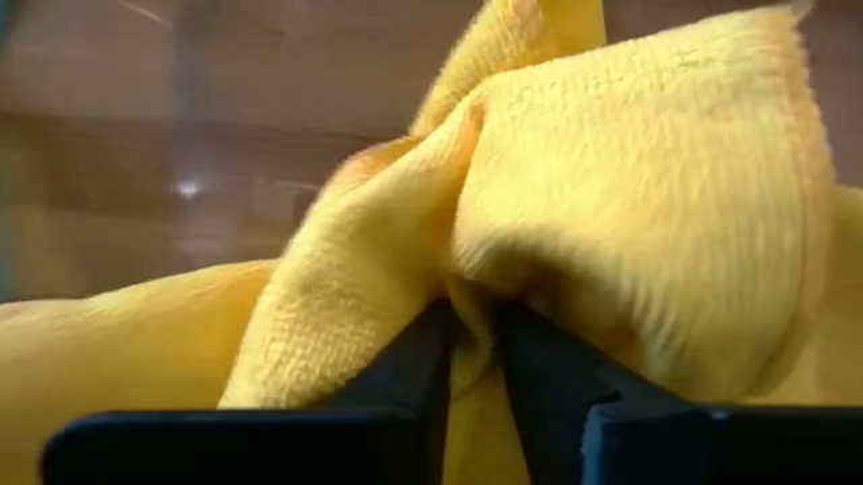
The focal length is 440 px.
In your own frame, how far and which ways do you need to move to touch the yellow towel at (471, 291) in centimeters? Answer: 0.3 cm left, then 1.2 cm up, then 0.9 cm back.
